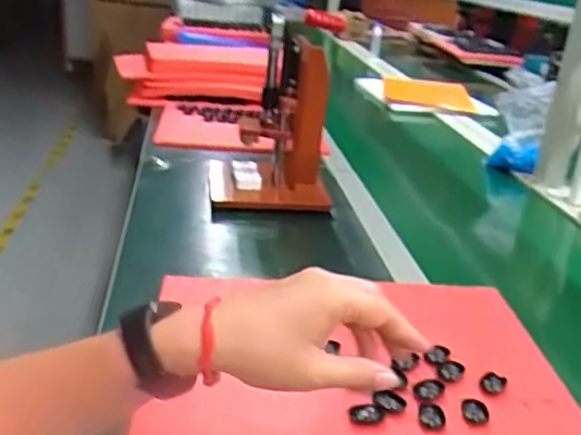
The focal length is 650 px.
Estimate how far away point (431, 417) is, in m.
0.482
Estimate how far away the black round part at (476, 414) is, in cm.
49.6
